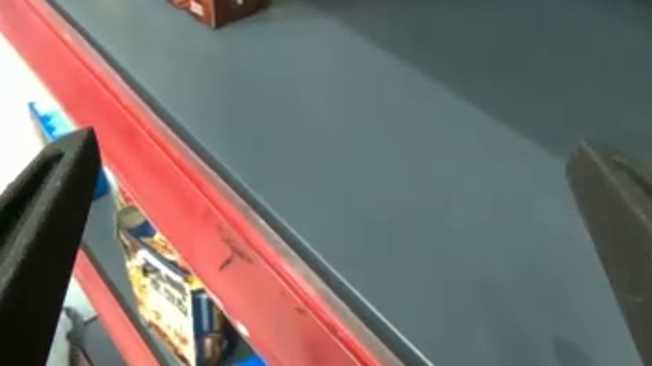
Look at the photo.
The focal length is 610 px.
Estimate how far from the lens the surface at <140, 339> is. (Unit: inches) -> 23.7 inches
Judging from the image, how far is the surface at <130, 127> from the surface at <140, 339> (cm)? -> 36.9 centimeters
